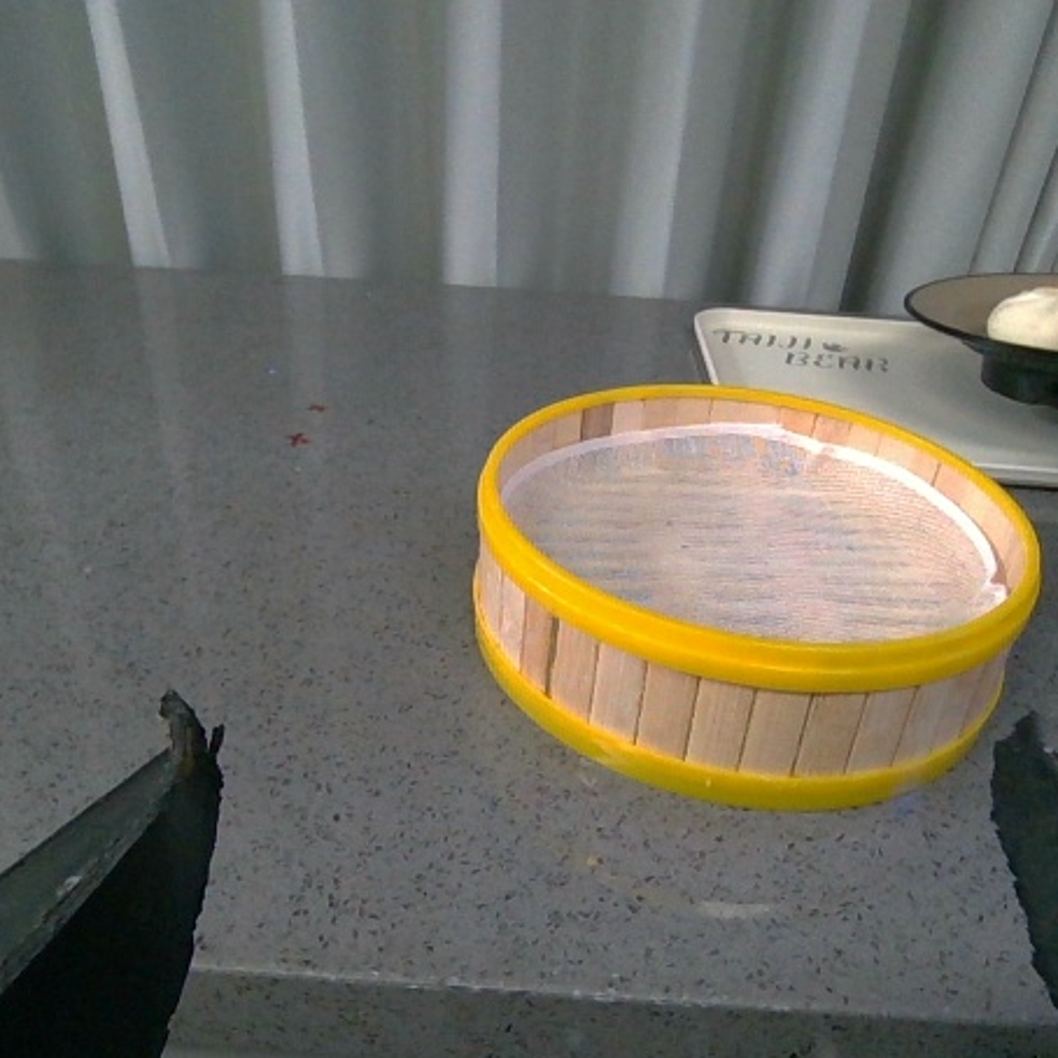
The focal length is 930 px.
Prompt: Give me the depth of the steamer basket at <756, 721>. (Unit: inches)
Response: 11.6 inches.

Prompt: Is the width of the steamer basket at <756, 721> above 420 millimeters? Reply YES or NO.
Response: NO

